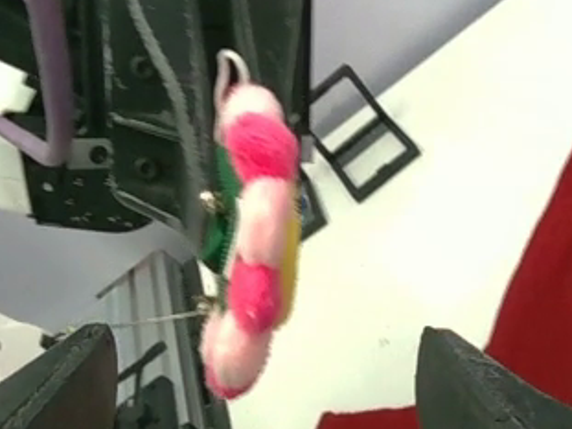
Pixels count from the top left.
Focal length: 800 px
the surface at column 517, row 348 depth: 48.0 cm.
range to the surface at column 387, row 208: 66.6 cm.
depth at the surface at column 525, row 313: 49.2 cm.
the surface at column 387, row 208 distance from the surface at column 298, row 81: 42.1 cm.
